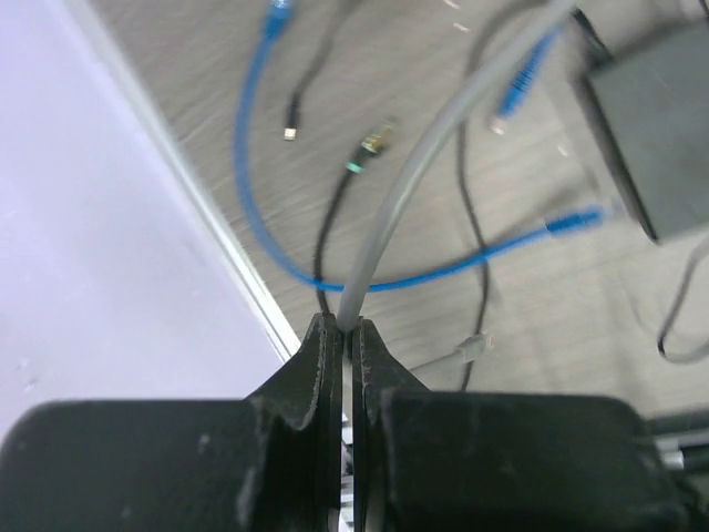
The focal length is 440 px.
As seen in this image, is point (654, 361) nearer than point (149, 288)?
Yes

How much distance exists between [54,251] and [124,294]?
0.060 m

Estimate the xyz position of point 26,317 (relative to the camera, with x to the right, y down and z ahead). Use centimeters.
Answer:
(-22.6, 3.4, 29.5)

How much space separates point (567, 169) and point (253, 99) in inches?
9.32

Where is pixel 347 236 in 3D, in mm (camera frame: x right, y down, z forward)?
(-7, -26, 359)

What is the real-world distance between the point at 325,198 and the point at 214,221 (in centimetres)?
11.8

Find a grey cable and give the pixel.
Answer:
(382, 216)

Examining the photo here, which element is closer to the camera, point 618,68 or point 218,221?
point 618,68

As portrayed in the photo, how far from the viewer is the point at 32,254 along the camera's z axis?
30.9 centimetres

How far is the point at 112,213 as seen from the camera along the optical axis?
0.367 meters

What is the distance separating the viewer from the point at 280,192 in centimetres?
36.4

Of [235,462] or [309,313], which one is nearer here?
[235,462]

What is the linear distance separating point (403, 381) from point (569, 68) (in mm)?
257

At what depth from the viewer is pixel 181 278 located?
402 millimetres

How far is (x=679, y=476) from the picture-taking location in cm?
34.2

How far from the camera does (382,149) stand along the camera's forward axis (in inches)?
12.62

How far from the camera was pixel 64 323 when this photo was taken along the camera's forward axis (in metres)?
0.313

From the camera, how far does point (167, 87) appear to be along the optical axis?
362mm
